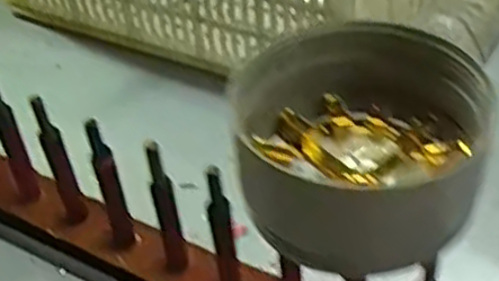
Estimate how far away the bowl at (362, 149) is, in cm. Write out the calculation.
Opposite edges: (234, 149), (490, 149)
Actual size ~ 14.2 cm
Size in the image = 490 - 234 = 256 px
Focal length ~ 770 px
Distance = focal length * actual size / size in the image = 770 * 14.2 / 256 = 42.7 cm
